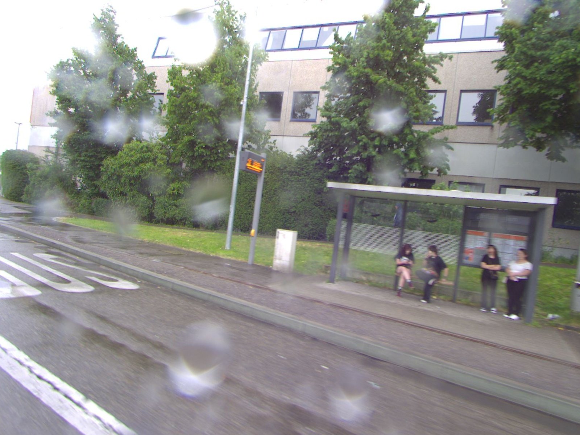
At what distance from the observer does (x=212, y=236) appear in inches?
580

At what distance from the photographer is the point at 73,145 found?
75.7ft

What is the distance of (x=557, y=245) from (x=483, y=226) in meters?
11.5

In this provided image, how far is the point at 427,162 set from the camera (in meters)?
16.6

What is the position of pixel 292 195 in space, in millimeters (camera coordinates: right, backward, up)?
(135, -17295, 1030)

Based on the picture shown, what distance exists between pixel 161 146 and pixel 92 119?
14.1 feet

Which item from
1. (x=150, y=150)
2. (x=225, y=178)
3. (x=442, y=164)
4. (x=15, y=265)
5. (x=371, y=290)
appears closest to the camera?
(x=15, y=265)

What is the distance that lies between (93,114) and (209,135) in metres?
8.58

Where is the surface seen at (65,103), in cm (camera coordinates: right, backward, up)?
(-1300, -2135, 635)

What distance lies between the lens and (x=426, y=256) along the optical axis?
28.7 feet

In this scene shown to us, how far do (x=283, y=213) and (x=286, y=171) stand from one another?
1981mm

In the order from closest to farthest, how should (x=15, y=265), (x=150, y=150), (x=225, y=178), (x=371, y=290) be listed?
1. (x=15, y=265)
2. (x=371, y=290)
3. (x=225, y=178)
4. (x=150, y=150)

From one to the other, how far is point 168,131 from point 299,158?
8454mm

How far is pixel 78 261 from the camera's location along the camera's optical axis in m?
8.67

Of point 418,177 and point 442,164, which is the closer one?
point 442,164

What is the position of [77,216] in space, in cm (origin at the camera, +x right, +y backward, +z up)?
(-1184, -2030, 5)

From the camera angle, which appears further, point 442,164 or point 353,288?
point 442,164

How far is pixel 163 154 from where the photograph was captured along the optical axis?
72.5 feet

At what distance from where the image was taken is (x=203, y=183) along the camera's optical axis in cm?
2269

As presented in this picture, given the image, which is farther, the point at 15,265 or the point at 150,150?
the point at 150,150

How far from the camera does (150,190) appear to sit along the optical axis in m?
20.5

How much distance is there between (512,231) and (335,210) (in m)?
9.29

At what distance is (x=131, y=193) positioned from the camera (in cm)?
2078
